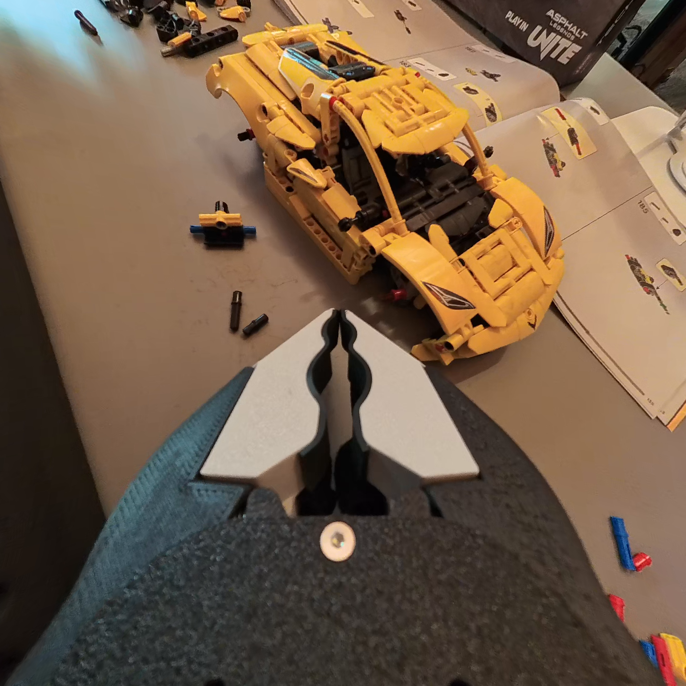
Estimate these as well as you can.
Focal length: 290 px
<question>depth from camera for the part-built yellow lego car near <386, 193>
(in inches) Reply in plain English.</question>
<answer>In this image, the depth of the part-built yellow lego car near <386, 193> is roughly 5.9 in.</answer>
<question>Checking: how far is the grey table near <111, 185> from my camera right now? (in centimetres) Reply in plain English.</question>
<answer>Along the camera's viewing axis, the grey table near <111, 185> is 18.8 cm out.</answer>
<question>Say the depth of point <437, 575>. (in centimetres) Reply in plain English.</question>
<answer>From where the picture was taken, point <437, 575> is about 4.5 cm away.</answer>
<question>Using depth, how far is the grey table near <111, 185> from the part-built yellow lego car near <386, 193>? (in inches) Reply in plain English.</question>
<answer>A string stretched from the grey table near <111, 185> to the part-built yellow lego car near <386, 193> would measure 7.1 in.</answer>
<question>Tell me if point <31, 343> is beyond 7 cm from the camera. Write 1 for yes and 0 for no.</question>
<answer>1</answer>
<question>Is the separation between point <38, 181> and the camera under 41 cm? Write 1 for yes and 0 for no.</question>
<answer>1</answer>
